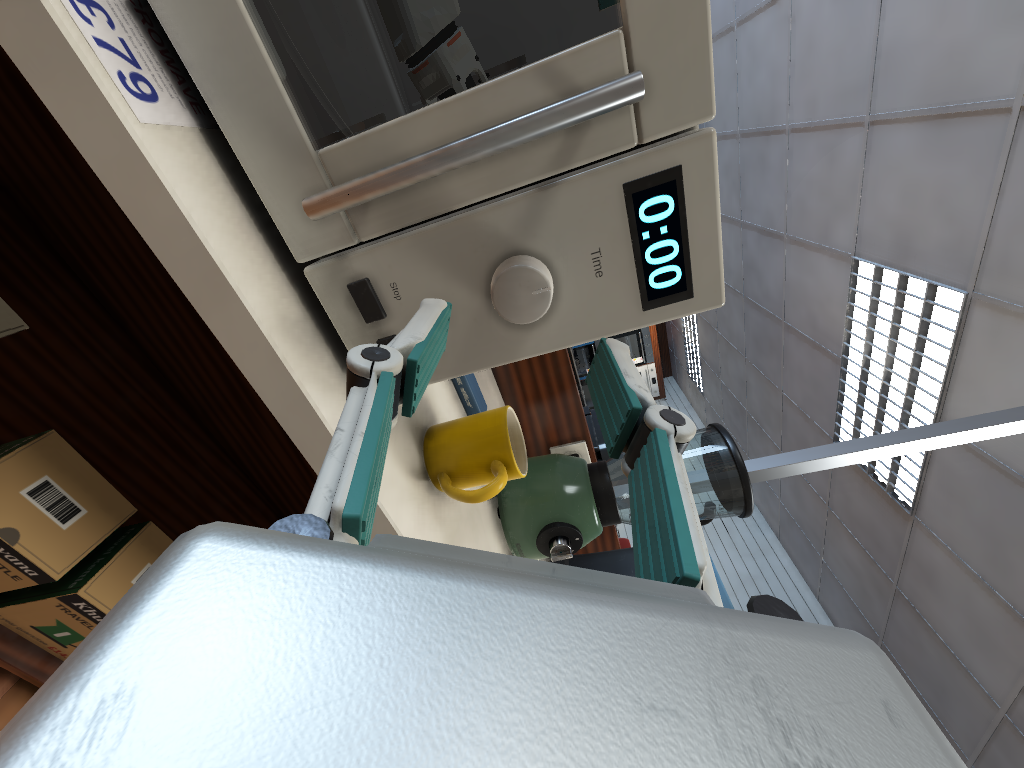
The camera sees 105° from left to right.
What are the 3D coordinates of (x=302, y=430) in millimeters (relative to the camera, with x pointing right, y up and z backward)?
(-151, -33, -285)

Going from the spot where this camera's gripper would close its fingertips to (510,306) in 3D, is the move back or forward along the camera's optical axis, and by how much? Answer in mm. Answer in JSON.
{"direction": "forward", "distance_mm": 84}

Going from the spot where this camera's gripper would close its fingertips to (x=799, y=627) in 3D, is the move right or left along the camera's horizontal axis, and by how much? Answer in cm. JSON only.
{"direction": "right", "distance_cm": 3.6}

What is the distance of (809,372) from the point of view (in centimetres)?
260.3

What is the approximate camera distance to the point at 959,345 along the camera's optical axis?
153.2 cm

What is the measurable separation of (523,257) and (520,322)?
41mm

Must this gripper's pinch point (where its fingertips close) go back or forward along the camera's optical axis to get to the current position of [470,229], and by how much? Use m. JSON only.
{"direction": "forward", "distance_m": 0.082}

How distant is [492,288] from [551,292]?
37 mm

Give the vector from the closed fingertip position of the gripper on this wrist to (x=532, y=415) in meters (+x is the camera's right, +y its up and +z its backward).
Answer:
(0.041, -0.080, -0.704)

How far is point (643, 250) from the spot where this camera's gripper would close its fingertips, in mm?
139

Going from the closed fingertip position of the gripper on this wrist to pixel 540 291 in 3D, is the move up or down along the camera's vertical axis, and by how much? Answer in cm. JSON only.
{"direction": "up", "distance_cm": 4.8}

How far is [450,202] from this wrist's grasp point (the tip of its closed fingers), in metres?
0.13

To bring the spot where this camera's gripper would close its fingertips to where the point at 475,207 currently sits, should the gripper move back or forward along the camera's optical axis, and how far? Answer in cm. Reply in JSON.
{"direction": "forward", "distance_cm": 8.3}

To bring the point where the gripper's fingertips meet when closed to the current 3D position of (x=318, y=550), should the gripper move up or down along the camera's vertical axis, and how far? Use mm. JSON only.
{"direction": "down", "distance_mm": 31}

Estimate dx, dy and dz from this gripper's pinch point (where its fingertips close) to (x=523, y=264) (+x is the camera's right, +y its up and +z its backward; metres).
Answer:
(0.003, 0.063, -0.071)

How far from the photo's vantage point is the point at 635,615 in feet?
0.17

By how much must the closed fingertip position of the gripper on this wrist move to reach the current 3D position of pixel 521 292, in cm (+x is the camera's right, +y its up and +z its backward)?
(0.2, 4.8, -7.9)

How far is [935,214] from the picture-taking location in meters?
1.50

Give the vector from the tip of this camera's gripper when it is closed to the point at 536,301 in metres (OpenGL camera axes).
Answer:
(0.012, 0.042, -0.081)
